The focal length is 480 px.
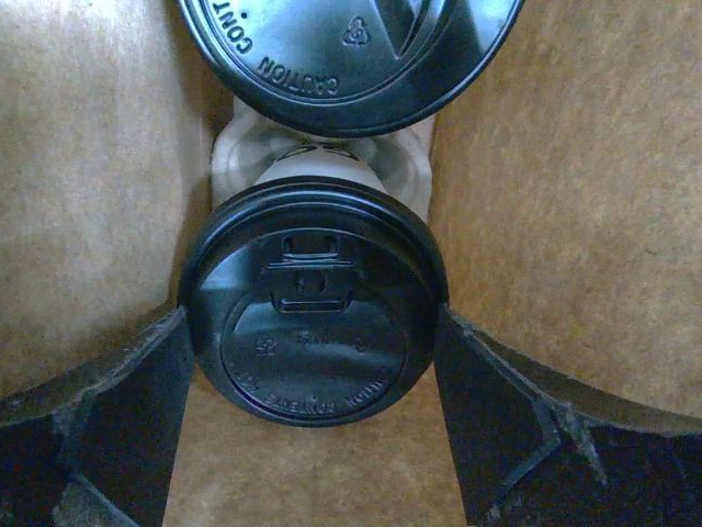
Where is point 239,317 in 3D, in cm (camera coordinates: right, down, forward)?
(-3.4, 1.6, 14.1)

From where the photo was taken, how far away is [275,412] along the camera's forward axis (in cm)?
15.2

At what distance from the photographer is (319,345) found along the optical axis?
0.476ft

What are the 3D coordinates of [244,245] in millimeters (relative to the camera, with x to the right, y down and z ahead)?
(-32, -5, 138)

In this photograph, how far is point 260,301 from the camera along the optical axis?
0.142m

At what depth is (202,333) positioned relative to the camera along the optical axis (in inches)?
5.55

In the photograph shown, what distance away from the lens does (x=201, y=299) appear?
0.139 meters

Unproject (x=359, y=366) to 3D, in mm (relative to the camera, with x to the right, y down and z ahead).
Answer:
(2, 32, 146)

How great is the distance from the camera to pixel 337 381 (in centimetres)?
14.7

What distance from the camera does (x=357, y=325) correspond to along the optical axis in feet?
0.477

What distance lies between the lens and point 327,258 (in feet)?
0.468

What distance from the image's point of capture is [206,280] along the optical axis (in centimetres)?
13.8
